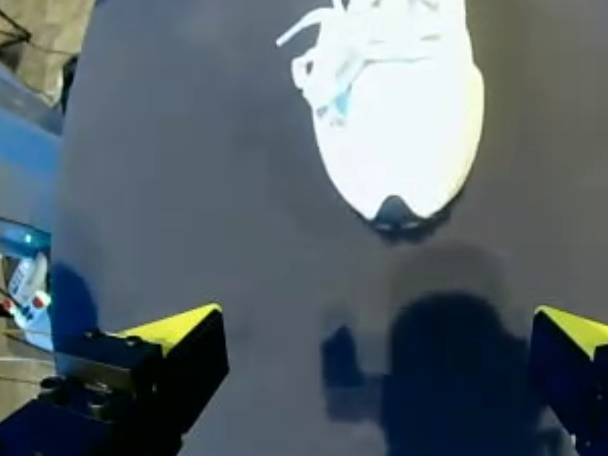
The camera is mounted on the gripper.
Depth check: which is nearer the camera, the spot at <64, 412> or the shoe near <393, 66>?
the spot at <64, 412>

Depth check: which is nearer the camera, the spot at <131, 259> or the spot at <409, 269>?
the spot at <409, 269>

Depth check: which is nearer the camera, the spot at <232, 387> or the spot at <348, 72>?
the spot at <348, 72>

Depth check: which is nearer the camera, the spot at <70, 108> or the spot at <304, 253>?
the spot at <304, 253>

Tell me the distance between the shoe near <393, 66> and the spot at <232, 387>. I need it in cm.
about 23.5 cm

